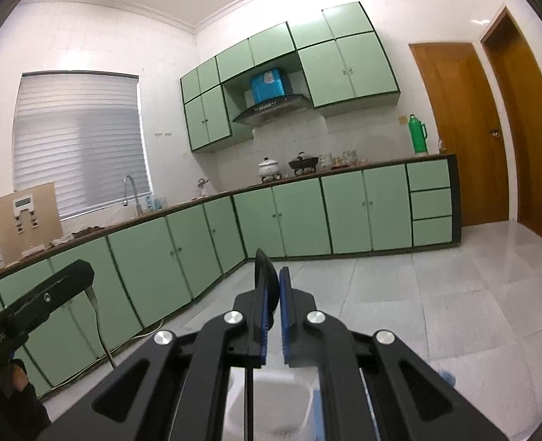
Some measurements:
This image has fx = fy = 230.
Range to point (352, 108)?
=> about 1.87 m
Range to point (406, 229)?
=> about 1.60 m
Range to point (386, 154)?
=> about 1.99 m
